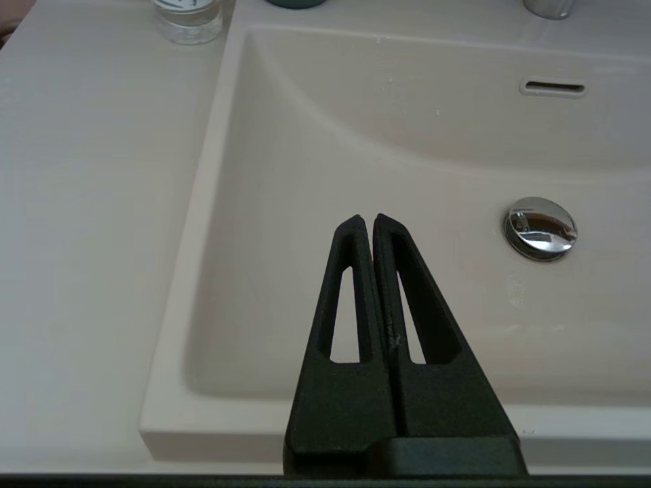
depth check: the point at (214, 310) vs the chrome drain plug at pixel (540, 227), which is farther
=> chrome drain plug at pixel (540, 227)
